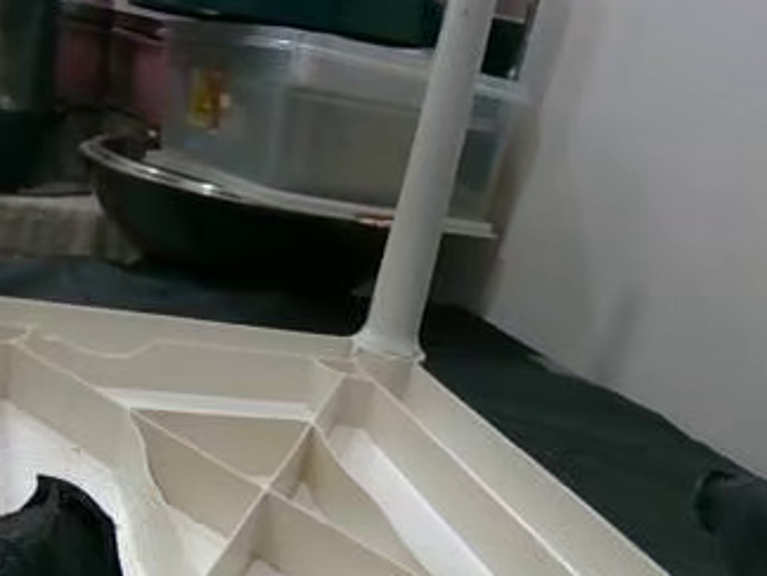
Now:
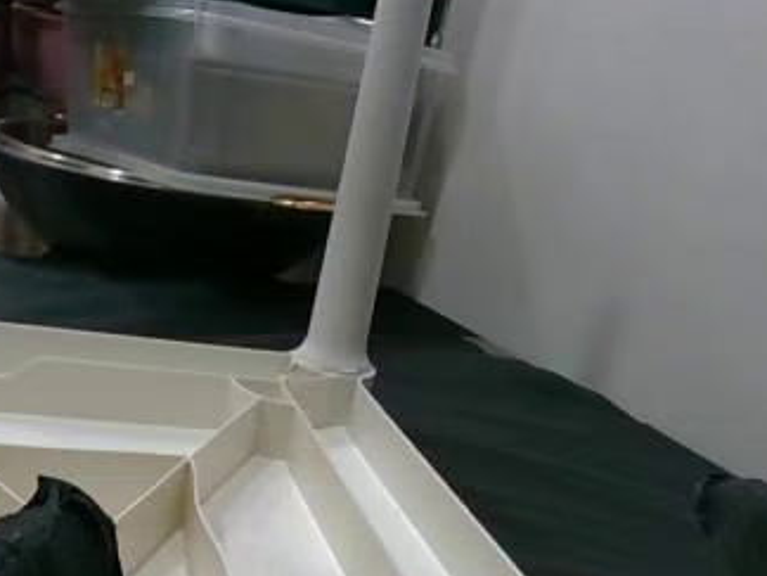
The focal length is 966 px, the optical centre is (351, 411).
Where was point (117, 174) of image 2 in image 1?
[208, 188]
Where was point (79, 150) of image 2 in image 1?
[173, 165]
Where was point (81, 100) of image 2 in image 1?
[176, 120]
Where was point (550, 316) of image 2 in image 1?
[612, 337]
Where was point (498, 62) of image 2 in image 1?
[571, 96]
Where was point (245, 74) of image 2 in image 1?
[334, 101]
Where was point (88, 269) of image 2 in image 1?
[181, 276]
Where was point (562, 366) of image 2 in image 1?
[622, 385]
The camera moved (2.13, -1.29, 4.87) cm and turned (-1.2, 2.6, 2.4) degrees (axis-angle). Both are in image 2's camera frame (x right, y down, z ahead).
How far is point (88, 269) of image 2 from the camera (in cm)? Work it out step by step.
Match in image 1: (181, 276)
Lens distortion: small
Without the rotation = (181, 276) rotated by (1.2, -2.6, -2.4) degrees = (129, 262)
Shift in x = 129 - 88 = 41 px
Pixels from centre = 129 - 351 = -222 px
Depth = (focal length * move right - pixels from centre * move ahead) / shift = (966 * 2.13 - (-222) * 4.87) / 41 = (2057.58 - (-1081.14)) / 41 = 3138.72 / 41 = 76.6 cm
